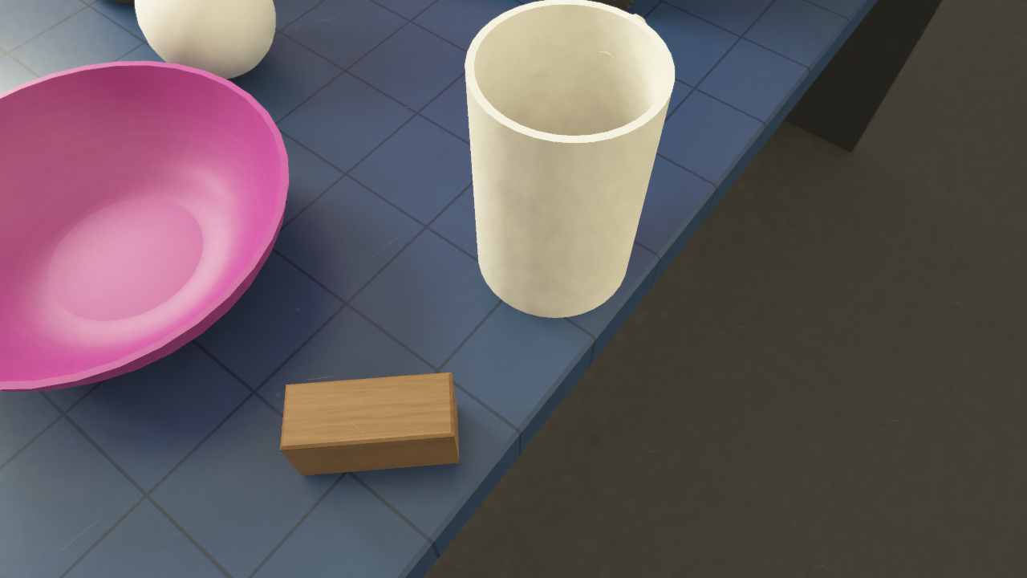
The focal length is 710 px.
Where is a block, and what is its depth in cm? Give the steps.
Pixel: (371, 424)
Opposite edges: (282, 431), (456, 417)
Size in the image = √((456 − 282)² + (431 − 417)²) = 175 px
Real size ≈ 6.1 cm
Depth = focal length × real size ÷ size in the image = 710 × 6.1 ÷ 175 = 24.7 cm
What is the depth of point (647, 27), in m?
0.245
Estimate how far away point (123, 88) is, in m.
0.335
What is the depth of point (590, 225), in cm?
25.4
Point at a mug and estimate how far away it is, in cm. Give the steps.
Pixel: (562, 184)
Opposite edges: (469, 134), (649, 179)
Size in the image = √((649 − 469)² + (179 − 134)²) = 186 px
Real size ≈ 6.6 cm
Depth = focal length × real size ÷ size in the image = 710 × 6.6 ÷ 186 = 25.2 cm
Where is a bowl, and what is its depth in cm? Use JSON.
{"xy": [127, 216], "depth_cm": 33.3}
